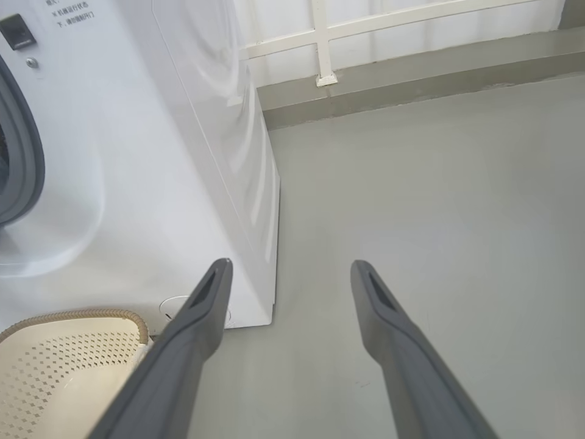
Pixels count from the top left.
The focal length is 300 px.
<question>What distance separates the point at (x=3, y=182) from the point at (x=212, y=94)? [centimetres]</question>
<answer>24.6 centimeters</answer>
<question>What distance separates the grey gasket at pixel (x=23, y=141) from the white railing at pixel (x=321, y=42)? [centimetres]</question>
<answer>85.4 centimeters</answer>
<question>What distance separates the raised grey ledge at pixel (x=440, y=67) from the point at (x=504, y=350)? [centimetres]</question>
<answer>84.4 centimeters</answer>
